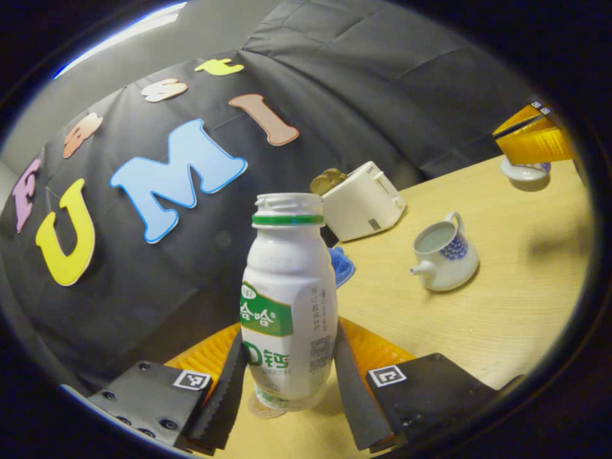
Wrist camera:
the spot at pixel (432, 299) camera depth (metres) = 0.20
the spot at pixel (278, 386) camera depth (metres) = 0.09
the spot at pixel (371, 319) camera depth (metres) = 0.25
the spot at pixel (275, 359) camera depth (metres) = 0.09
